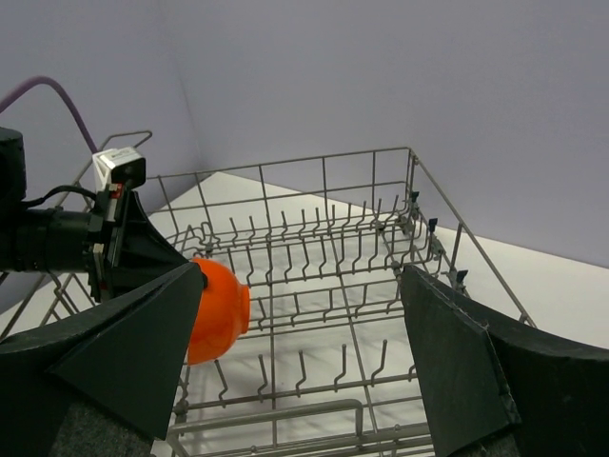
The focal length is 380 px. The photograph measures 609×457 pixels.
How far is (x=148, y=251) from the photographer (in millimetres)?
349

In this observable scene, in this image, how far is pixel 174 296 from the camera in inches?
4.75

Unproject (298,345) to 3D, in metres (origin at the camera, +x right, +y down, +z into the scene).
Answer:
(-0.020, 0.166, 0.525)

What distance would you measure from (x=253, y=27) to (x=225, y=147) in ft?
0.98

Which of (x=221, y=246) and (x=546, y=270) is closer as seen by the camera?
(x=546, y=270)

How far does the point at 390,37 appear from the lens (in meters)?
0.58

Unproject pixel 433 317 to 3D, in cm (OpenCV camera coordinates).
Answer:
(3.5, 2.6, 10.7)

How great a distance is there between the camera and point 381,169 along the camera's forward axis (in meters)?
0.71

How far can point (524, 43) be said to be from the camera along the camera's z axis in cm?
49.7

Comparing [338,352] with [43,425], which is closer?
[43,425]

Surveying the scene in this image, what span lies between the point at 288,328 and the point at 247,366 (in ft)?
0.26

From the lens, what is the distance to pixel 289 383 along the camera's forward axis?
0.48 metres

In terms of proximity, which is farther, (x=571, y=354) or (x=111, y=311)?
(x=111, y=311)

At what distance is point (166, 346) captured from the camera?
0.376 ft

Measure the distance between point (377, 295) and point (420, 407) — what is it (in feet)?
0.59

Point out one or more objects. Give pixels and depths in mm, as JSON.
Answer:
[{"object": "rack", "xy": [324, 248], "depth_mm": 623}, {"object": "orange bowl", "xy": [217, 308], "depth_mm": 352}]

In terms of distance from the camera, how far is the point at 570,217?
585 mm

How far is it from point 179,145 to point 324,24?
0.48 meters
